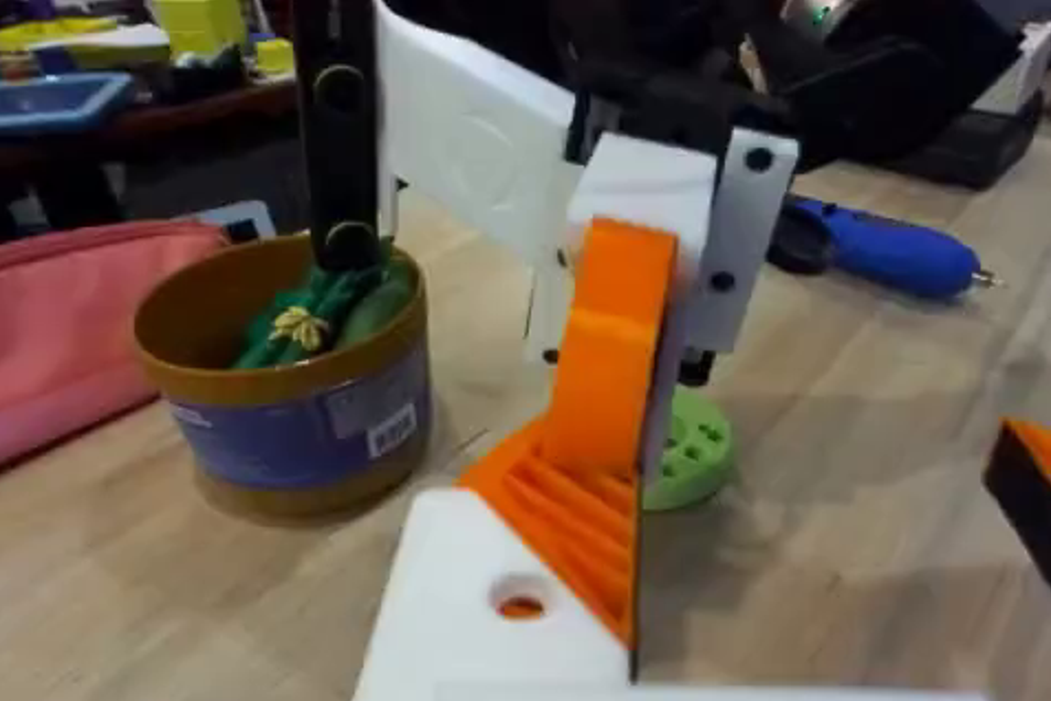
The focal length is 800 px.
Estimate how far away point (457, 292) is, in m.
0.60
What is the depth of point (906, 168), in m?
0.77
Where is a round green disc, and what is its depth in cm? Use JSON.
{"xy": [699, 453], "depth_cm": 41.9}
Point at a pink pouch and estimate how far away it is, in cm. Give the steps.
Pixel: (34, 373)
Endpoints: (41, 237), (89, 425)
Size in pixels = sqrt((89 - 41)**2 + (425 - 237)**2) = 194 px
Real size ~ 11.0 cm
Distance from the camera = focal length * real size / size in pixels = 800 * 11.0 / 194 = 45.4 cm
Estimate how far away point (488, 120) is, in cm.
27.1
